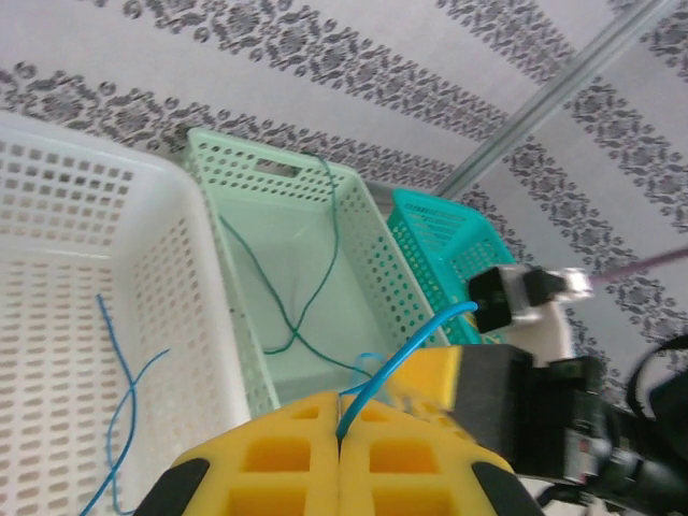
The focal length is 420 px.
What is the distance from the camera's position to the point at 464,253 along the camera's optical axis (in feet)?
2.481

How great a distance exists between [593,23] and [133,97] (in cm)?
66.8

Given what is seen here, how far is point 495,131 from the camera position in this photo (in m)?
0.792

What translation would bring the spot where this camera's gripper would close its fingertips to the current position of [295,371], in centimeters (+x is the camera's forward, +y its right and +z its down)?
(34.3, -4.4, 7.9)

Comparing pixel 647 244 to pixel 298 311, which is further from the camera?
pixel 647 244

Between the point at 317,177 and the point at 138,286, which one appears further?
the point at 317,177

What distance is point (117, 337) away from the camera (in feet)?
1.128

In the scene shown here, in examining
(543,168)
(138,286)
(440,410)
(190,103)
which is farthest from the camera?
(543,168)

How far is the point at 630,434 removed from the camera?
24.0 cm

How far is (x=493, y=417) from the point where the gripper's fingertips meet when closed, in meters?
0.150

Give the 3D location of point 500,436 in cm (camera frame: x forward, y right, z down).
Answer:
(21.2, 8.2, 8.8)

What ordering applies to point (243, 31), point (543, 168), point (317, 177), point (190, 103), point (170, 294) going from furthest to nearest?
point (543, 168)
point (317, 177)
point (190, 103)
point (243, 31)
point (170, 294)

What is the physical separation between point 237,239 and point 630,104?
65.3 cm

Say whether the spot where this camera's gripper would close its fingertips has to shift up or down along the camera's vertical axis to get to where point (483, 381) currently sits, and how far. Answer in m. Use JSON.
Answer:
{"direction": "down", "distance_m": 0.028}

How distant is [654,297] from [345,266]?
1.635 ft

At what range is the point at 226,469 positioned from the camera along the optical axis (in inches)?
2.43

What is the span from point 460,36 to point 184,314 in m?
0.475

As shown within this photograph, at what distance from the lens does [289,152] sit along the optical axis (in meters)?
0.525

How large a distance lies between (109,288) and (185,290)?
9.5 cm

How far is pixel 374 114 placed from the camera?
0.583 meters

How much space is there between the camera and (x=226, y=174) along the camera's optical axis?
0.499 meters

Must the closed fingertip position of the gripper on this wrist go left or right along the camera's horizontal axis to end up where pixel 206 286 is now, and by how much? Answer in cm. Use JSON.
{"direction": "left", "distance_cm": 9.4}

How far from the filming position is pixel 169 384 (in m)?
0.304

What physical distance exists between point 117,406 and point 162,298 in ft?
0.283

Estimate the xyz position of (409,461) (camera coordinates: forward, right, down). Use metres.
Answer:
(0.073, 0.013, 0.035)

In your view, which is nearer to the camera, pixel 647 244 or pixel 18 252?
pixel 18 252

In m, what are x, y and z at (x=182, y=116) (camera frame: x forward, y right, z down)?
(0.438, -0.161, -0.151)
